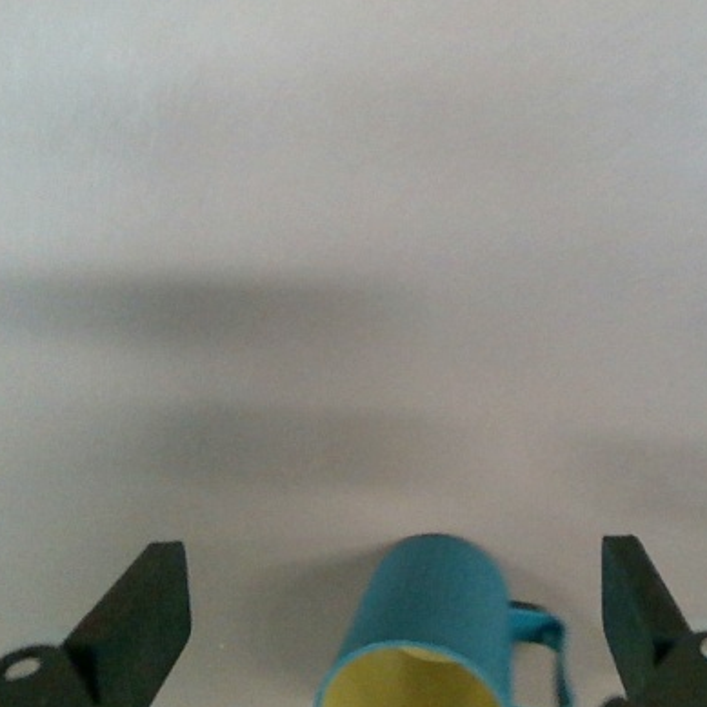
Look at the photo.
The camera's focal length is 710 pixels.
Input: From fingertips to the cup, what's the distance? Reply in plain English.
Output: Measured from the fingertips, the cup is 13.6 cm away.
